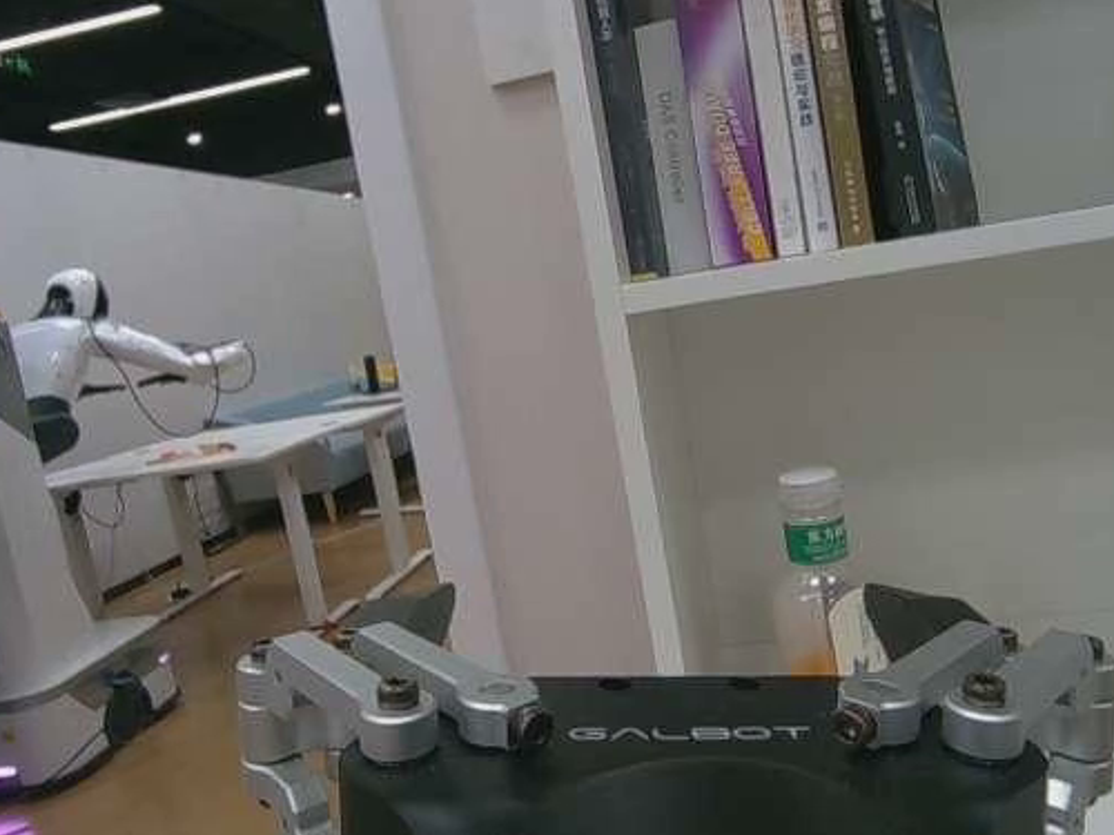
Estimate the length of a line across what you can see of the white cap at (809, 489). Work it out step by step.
Real size: about 4.1 cm
Endpoints: (780, 489), (843, 489)
Size in the image = 843 - 780 = 63 px
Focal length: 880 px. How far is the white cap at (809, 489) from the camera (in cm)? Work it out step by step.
Distance = focal length * real size / size in the image = 880 * 4.1 / 63 = 57.3 cm
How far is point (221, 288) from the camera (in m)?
5.26
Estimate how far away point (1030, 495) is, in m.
0.75
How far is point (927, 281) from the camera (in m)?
0.74
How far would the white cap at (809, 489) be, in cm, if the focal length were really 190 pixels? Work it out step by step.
Distance = focal length * real size / size in the image = 190 * 4.1 / 63 = 12.4 cm
